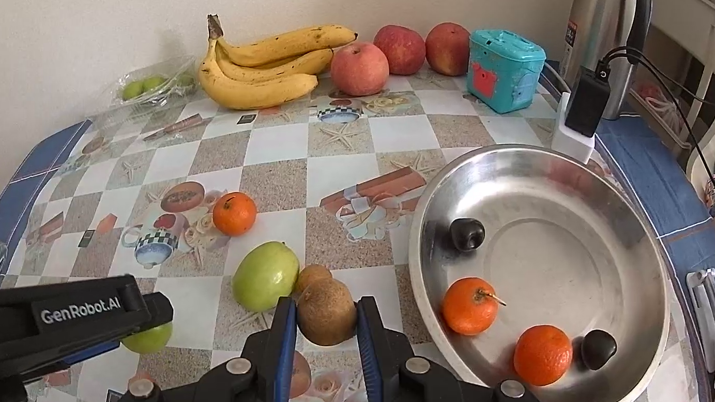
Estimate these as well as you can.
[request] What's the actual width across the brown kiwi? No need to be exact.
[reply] 2 cm
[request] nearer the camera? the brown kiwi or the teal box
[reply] the brown kiwi
